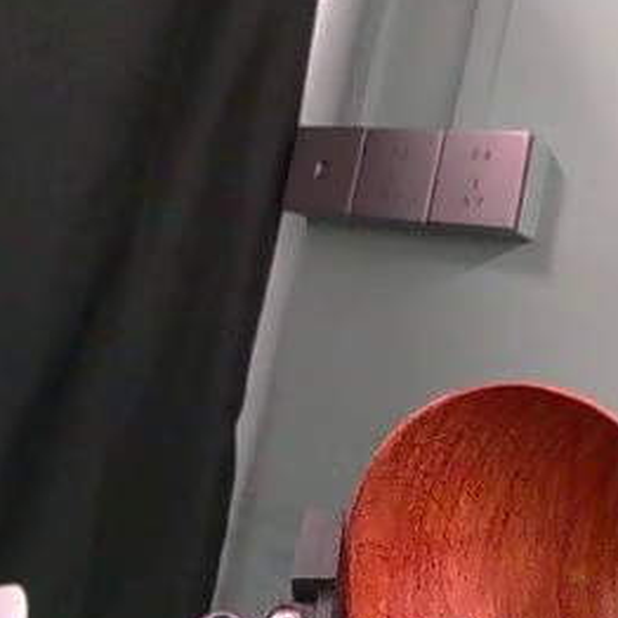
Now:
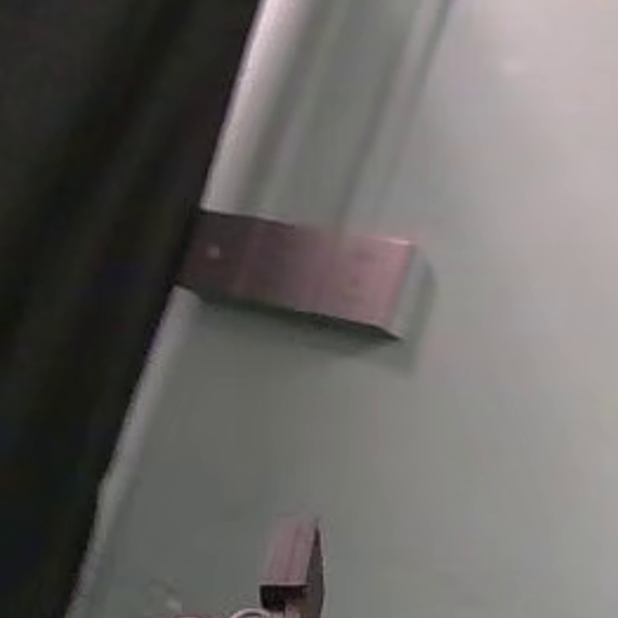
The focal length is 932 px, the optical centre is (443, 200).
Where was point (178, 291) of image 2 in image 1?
[287, 216]
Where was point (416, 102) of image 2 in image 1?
out of view
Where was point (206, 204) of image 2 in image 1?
[304, 119]
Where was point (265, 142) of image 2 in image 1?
[356, 48]
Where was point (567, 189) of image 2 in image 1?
out of view
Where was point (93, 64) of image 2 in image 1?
out of view
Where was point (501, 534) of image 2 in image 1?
out of view
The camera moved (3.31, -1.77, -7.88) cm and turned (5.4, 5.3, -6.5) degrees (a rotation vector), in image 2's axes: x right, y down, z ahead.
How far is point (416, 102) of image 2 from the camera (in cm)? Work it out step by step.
Same point in image 1: out of view, so can't triangulate
Depth ≈ 98.4 cm
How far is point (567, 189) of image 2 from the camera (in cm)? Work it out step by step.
Same point in image 1: out of view, so can't triangulate
Depth ≈ 86.9 cm
